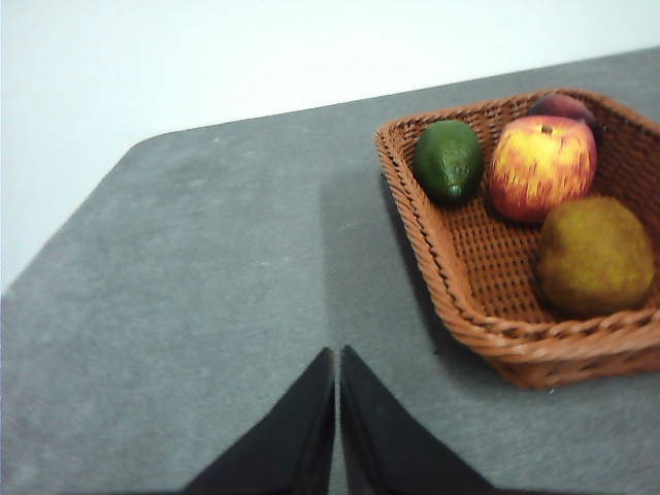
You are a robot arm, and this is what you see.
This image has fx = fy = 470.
<question>Where do I need to move, side to side and up and down, to be pointing at the red-yellow apple seen at column 543, row 160 in metres?</question>
<answer>0.132 meters right and 0.018 meters up, roughly.</answer>
<question>Is the green fruit seen at column 448, row 160 still farther away than 0.2 meters along the line the tool tip is pointing?</question>
<answer>yep</answer>
<question>find the forward offset of the red-yellow apple seen at column 543, row 160 from the fingertips along the gripper's axis
Give it in metres.</question>
<answer>I'd say 0.199 meters.</answer>
<question>Across and up/down, how far is the green fruit seen at column 448, row 160 from where the TCP is pointing in metres?</question>
<answer>Roughly 0.082 meters right and 0.009 meters up.</answer>
<question>depth of the brown wicker basket seen at column 475, row 257
Give it in metres.</question>
<answer>0.322 meters from the camera.</answer>
<question>Is the gripper lined up with the brown wicker basket seen at column 475, row 257 to within 0.042 meters?</question>
<answer>nope</answer>
